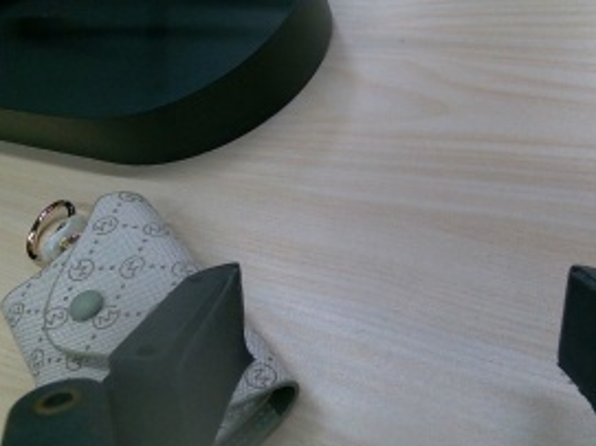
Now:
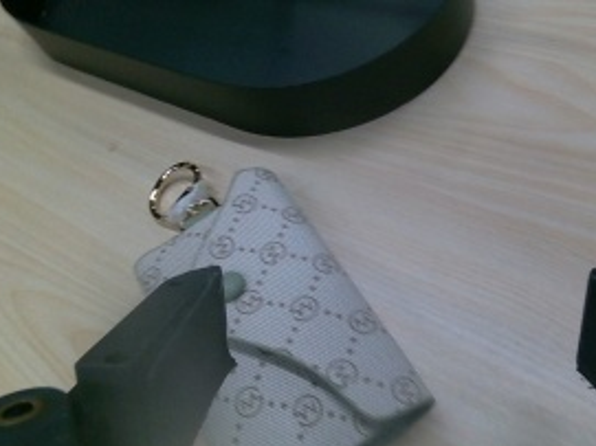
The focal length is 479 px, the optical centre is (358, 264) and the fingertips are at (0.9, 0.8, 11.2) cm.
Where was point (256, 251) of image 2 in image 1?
[115, 268]
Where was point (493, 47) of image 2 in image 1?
[348, 54]
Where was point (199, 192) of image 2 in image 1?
[72, 226]
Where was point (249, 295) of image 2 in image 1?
[107, 310]
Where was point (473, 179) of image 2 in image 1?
[337, 173]
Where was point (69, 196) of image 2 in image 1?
out of view
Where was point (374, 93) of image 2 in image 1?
[236, 107]
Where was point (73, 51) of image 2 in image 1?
out of view
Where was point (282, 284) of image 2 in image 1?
[140, 295]
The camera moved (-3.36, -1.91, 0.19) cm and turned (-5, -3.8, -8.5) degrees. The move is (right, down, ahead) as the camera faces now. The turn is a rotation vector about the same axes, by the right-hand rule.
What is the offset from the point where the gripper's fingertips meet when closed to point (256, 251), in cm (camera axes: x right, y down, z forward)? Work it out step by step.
Same point in image 1: (115, 268)
Lens distortion: small
With the camera's turn undone = (115, 268) rotated by (5, 3.8, 8.5) degrees = (157, 194)
Shift in x = 157 − 256 = -99 px
Pixels from centre = 157 − 358 = -201 px
Depth = (focal length × move right − pixels from centre × move ahead) ÷ shift = (479 × (-3.36) − (-201) × 0.19) ÷ (-99) = (-1609.44 − (-38.19)) ÷ (-99) = -1571.25 ÷ (-99) = 15.9 cm
Right of the camera = (x − centre x) × depth ÷ focal length = (256 − 358) × 15.9 ÷ 479 = -3.4 cm
Down from the camera = (y − centre y) × depth ÷ focal length = (251 − 264) × 15.9 ÷ 479 = -0.4 cm
Offset = (right, down, depth) − fingertips = (-3.4, -0.4, 15.9) − (0.9, 0.8, 11.2) = (-4.3, -1.2, 4.7) cm
Between the fingers? no
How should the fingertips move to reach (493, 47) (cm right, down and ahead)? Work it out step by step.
Same point in image 1: (348, 54)
Lens distortion: small
With the camera's turn undone = (348, 54) rotated by (5, 3.8, 8.5) degrees = (416, 5)
Shift in x = 416 − 493 = -77 px
Pixels from centre = 416 − 358 = 58 px
Depth = (focal length × move right − pixels from centre × move ahead) ÷ shift = (479 × (-3.36) − 58 × 0.19) ÷ (-77) = (-1609.44 − 11.02) ÷ (-77) = -1620.46 ÷ (-77) = 21.0 cm
Right of the camera = (x − centre x) × depth ÷ focal length = (493 − 358) × 21.0 ÷ 479 = 5.9 cm
Down from the camera = (y − centre y) × depth ÷ focal length = (47 − 264) × 21.0 ÷ 479 = -9.5 cm
Offset = (right, down, depth) − fingertips = (5.9, -9.5, 21.0) − (0.9, 0.8, 11.2) = (5.0, -10.3, 9.8) cm
Between the fingers? no
